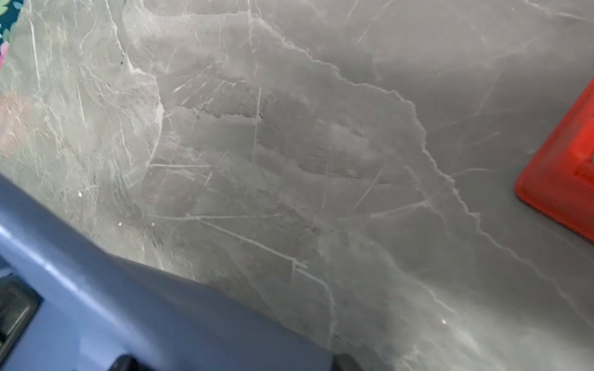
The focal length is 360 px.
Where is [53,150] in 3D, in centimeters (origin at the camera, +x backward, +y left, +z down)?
(-35.7, 26.6, -3.6)

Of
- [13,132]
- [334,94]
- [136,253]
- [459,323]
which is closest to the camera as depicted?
[459,323]

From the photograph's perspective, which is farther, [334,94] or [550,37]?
[334,94]

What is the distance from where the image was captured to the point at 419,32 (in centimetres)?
21.6

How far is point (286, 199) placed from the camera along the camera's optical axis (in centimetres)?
22.9

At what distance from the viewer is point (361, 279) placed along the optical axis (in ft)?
0.664

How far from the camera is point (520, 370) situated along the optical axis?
0.562 ft

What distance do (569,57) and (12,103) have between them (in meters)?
0.559

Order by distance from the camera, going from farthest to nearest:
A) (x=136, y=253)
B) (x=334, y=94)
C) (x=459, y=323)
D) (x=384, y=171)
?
1. (x=136, y=253)
2. (x=334, y=94)
3. (x=384, y=171)
4. (x=459, y=323)

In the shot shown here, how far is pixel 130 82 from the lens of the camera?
0.322 metres

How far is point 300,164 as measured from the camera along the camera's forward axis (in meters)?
0.230

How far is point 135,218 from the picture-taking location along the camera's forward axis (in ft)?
0.924

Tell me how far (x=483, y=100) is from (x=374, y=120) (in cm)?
5.2

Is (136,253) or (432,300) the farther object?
(136,253)

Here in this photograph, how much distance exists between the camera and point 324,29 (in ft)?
0.795

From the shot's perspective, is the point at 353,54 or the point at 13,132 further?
the point at 13,132

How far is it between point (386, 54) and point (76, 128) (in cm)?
30.9

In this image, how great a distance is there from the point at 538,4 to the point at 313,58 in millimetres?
115

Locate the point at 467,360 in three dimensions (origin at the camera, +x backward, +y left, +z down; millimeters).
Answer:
(-179, -72, 71)

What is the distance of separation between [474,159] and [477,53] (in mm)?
53

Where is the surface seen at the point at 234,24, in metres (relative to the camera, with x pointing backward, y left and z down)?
(-0.278, 0.050, -0.121)

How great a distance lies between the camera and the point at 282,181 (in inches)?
9.18

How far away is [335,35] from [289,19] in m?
0.041
